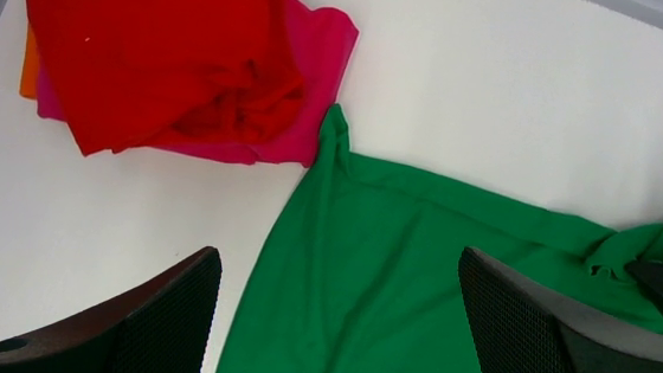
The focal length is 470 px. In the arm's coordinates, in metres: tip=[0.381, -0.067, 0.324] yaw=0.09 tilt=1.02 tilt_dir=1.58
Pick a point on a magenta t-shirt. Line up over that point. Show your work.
Magenta t-shirt: pixel (319, 47)
Spot straight below the gripper: (301, 264)
Error right in the image ≈ 0.013 m
Error up in the image ≈ 0.203 m
Image right, in the arm's axes = (cos(yaw), sin(yaw)) = (cos(0.09), sin(0.09)) = (0.996, 0.090)
Image up, in the arm's axes = (-sin(yaw), cos(yaw)) = (-0.090, 0.996)
Move = error right × image right + error up × image up = 0.013 × (0.996, 0.090) + 0.203 × (-0.090, 0.996) = (-0.005, 0.203) m
New position = tip + move = (0.381, -0.067) + (-0.005, 0.203) = (0.376, 0.136) m
Distance to move = √((-0.005)² + 0.203²) = 0.203 m
Lined up before the move (within 0.02 m)? 0.203 ≥ 0.02, so no
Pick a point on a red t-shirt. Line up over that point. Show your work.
Red t-shirt: pixel (159, 24)
Spot straight below the gripper: (301, 264)
Error right in the image ≈ -0.116 m
Error up in the image ≈ 0.185 m
Image right, in the arm's axes = (cos(yaw), sin(yaw)) = (cos(0.09), sin(0.09)) = (0.996, 0.090)
Image up, in the arm's axes = (-sin(yaw), cos(yaw)) = (-0.090, 0.996)
Move = error right × image right + error up × image up = -0.116 × (0.996, 0.090) + 0.185 × (-0.090, 0.996) = (-0.132, 0.174) m
New position = tip + move = (0.381, -0.067) + (-0.132, 0.174) = (0.249, 0.107) m
Distance to move = √((-0.132)² + 0.174²) = 0.218 m
Lined up before the move (within 0.02 m)? 0.218 ≥ 0.02, so no
